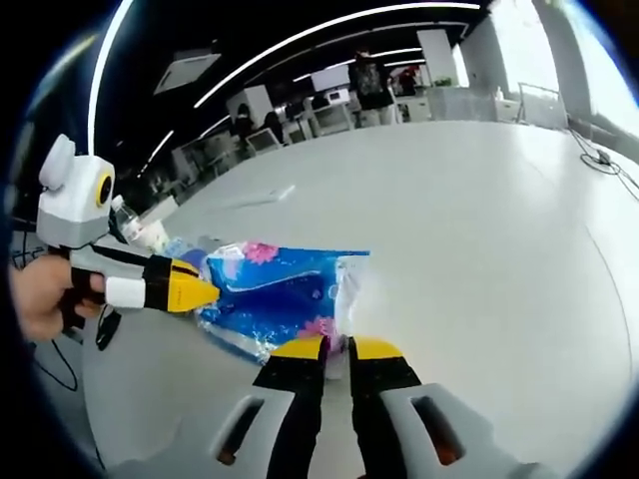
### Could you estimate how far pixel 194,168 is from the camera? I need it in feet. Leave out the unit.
13.5

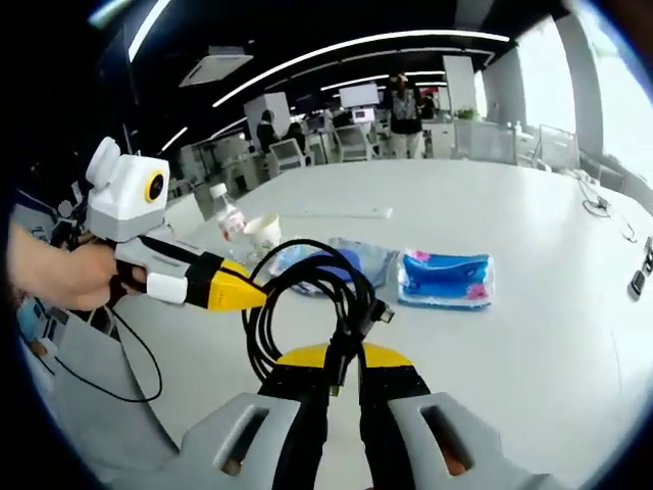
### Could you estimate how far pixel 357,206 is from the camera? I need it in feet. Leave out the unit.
1.8

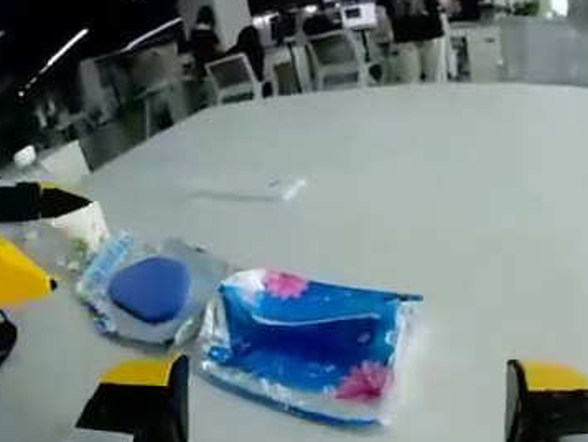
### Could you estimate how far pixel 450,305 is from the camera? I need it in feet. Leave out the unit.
0.7

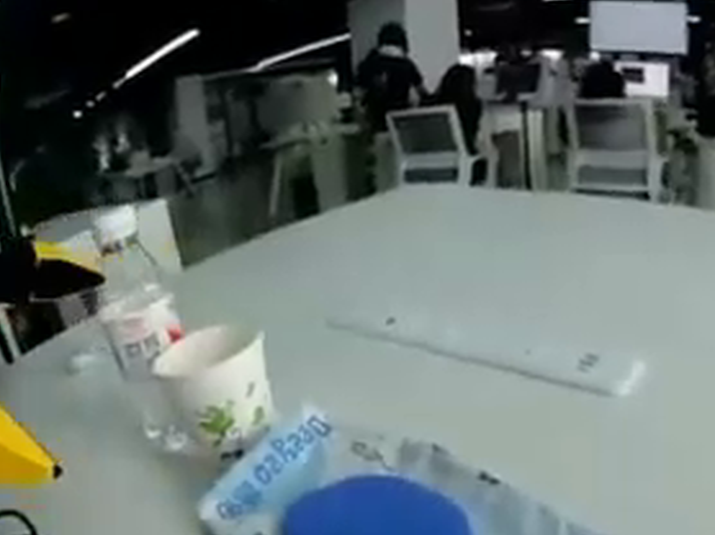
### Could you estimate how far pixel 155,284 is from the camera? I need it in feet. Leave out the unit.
1.2

